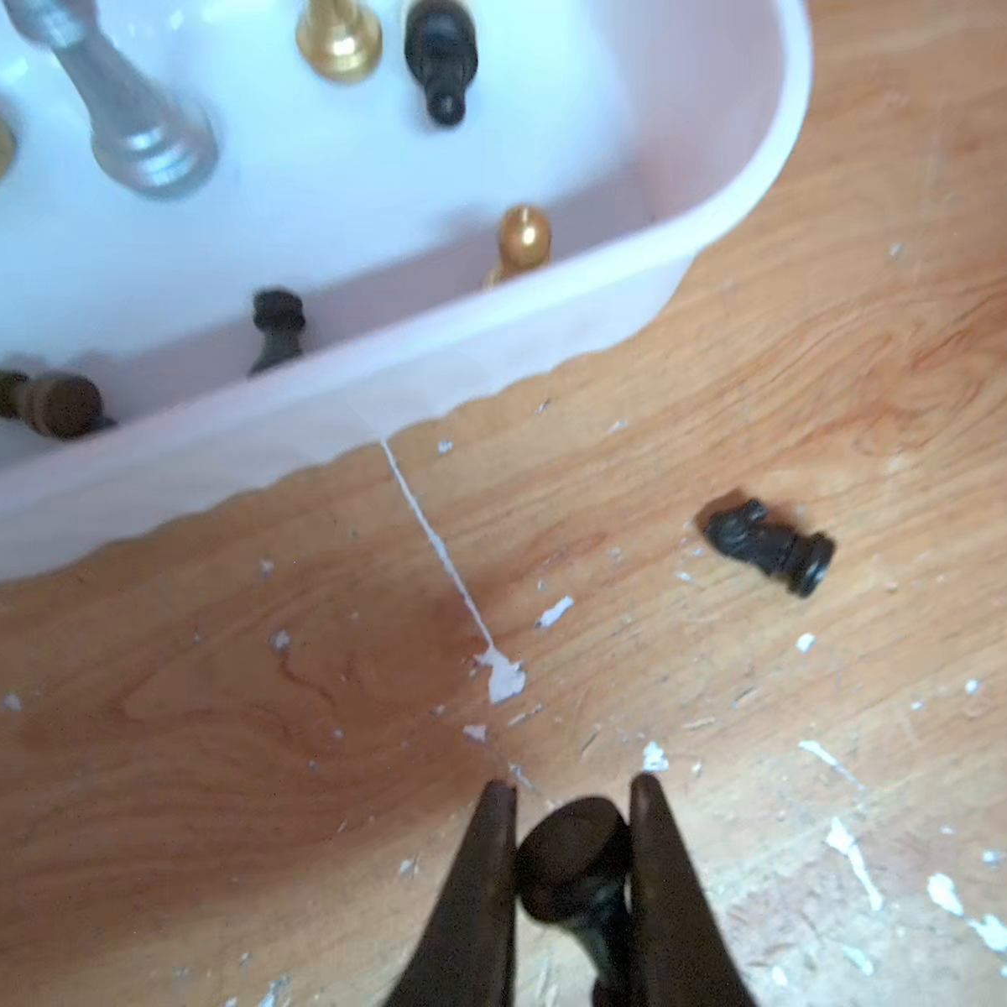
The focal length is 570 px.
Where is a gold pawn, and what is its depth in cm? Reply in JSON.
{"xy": [346, 50], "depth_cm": 16.7}
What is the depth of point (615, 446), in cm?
16.1
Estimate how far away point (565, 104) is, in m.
0.177
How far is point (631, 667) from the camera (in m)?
0.149
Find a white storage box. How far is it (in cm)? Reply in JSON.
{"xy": [637, 106], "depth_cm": 17.1}
